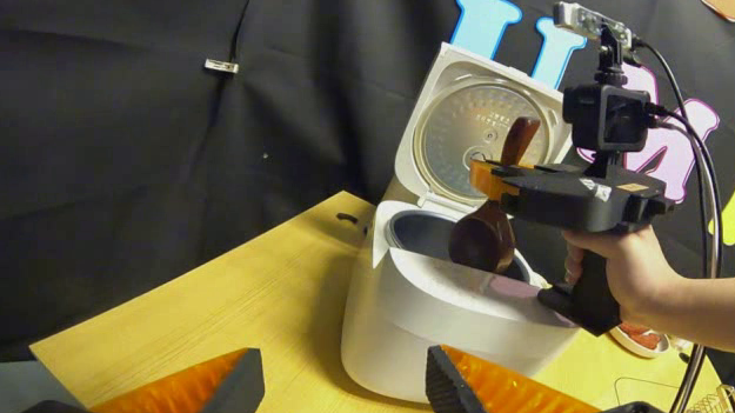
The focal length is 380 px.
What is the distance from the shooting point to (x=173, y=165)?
2.795ft

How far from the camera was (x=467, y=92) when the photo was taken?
1.587ft

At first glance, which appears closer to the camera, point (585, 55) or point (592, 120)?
point (592, 120)

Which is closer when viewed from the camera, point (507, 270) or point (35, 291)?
point (507, 270)

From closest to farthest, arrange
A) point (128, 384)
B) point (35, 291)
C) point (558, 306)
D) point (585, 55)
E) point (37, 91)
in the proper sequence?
point (128, 384), point (558, 306), point (37, 91), point (35, 291), point (585, 55)

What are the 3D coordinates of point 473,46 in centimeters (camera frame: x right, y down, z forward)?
(25.7, -42.3, 78.8)

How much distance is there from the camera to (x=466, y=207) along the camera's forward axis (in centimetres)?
57.4

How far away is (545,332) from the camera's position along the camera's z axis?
30.5 cm

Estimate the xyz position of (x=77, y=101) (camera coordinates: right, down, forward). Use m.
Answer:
(-0.560, -0.221, 0.538)

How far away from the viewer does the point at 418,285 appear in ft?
0.979

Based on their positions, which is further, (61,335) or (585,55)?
(585,55)

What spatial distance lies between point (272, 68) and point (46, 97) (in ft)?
1.880

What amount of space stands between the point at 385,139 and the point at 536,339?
2.292 feet

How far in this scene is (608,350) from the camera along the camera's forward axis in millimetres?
593

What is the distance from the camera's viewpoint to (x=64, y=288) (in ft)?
2.156

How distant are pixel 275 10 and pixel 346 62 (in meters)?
0.256

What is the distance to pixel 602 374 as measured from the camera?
20.10 inches

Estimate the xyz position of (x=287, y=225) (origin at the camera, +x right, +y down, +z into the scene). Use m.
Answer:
(-0.143, 0.040, 0.663)

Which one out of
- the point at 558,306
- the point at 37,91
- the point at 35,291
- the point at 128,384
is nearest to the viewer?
the point at 128,384

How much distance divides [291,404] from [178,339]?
0.449 ft

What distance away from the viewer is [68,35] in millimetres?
451

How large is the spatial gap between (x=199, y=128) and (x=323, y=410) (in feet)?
2.667

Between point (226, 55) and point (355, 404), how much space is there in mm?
901
